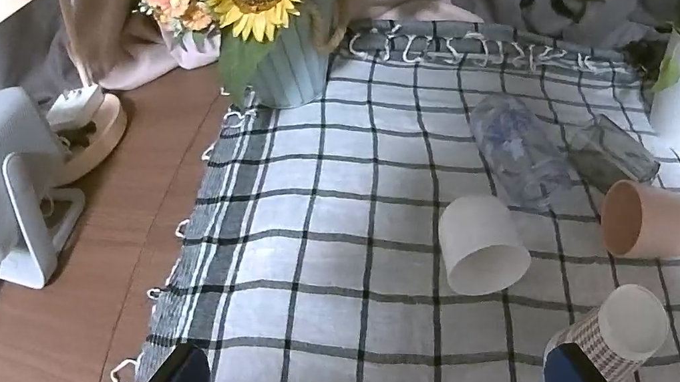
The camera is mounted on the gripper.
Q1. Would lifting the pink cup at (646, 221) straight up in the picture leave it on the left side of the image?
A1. no

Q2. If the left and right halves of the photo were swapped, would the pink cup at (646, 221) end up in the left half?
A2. yes

